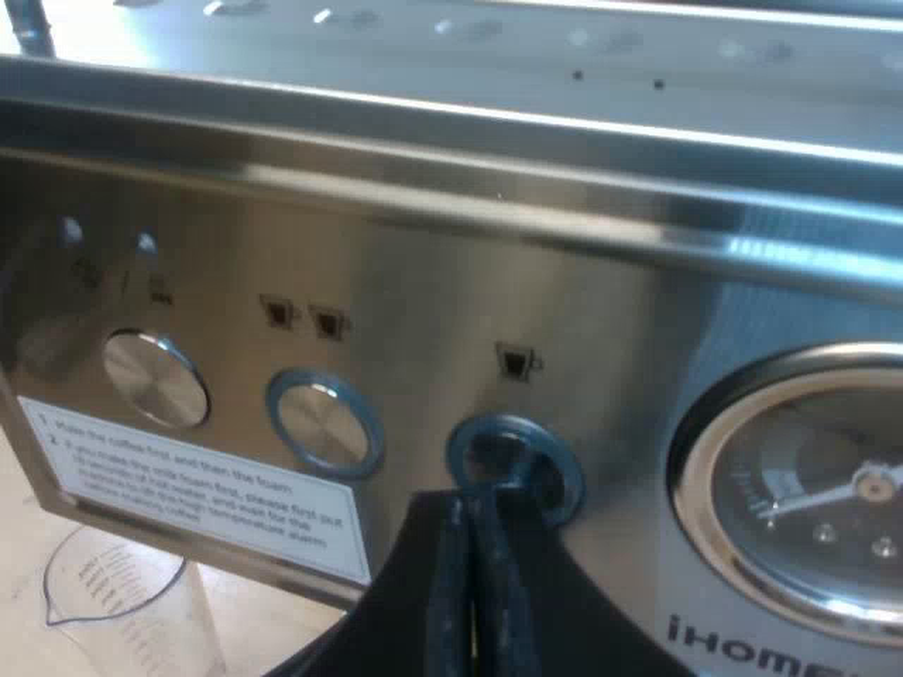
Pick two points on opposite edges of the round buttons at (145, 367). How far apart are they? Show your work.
True size: about 2.0 cm
Edges: (112, 334), (201, 423)
Apparent size = sqrt((201 - 112)^2 + (423 - 334)^2) = 126 px
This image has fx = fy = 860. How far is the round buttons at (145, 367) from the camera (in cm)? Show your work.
Depth = focal length * true size / apparent size = 860 * 2.0 / 126 = 13.7 cm
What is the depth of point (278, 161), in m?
0.106
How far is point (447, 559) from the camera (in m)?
0.094
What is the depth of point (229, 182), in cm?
11.0
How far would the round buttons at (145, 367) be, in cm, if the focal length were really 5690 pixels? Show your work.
Depth = focal length * true size / apparent size = 5690 * 2.0 / 126 = 90.3 cm
